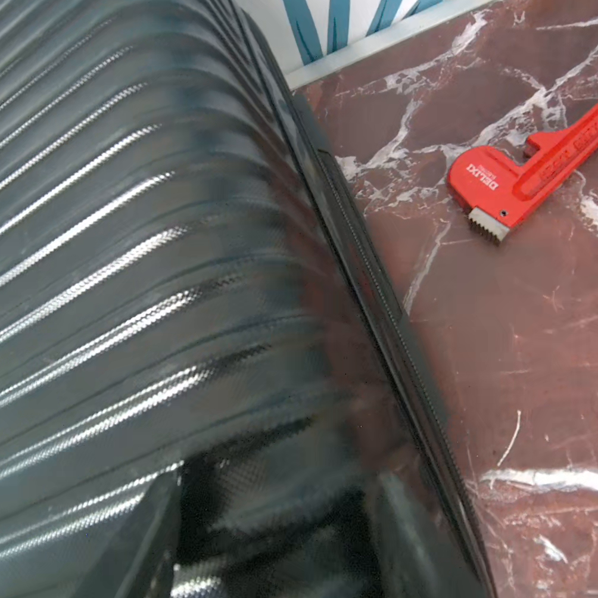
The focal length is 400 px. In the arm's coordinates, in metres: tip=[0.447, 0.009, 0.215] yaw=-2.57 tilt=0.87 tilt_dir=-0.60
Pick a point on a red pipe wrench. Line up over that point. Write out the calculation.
Red pipe wrench: at (536, 161)
Going straight down, the gripper lands at: (407, 440)
Error right in the picture ≈ 0.101 m
Error up in the picture ≈ 0.164 m
Picture right, in the arm's axes = (cos(yaw), sin(yaw)) = (cos(-2.57), sin(-2.57)) = (-0.841, -0.541)
Picture up, in the arm's axes = (-sin(yaw), cos(yaw)) = (0.541, -0.841)
Move = error right × picture right + error up × picture up = 0.101 × (-0.841, -0.541) + 0.164 × (0.541, -0.841) = (0.004, -0.193) m
New position = tip + move = (0.447, 0.009) + (0.004, -0.193) = (0.451, -0.184) m
Length of the move = √(0.004² + (-0.193)²) = 0.193 m
Already lined up (within 0.02 m)? 0.193 ≥ 0.02, so no
